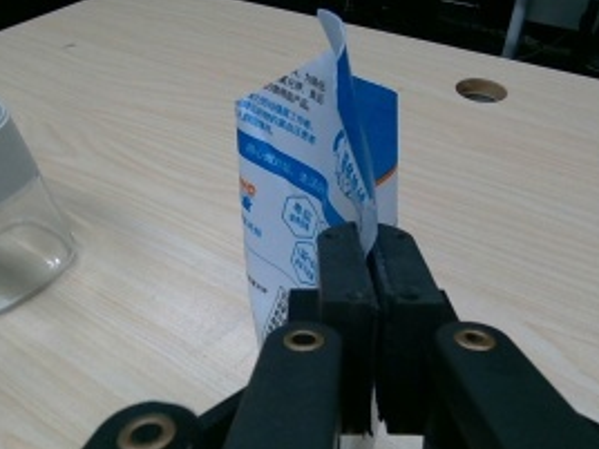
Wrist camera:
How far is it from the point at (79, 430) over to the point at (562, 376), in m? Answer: Roughly 0.245 m.
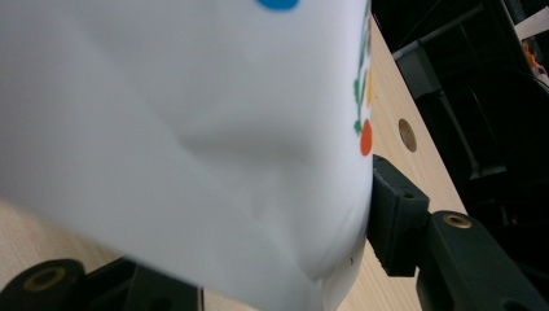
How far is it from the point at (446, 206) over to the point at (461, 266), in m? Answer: Roughly 0.404 m.
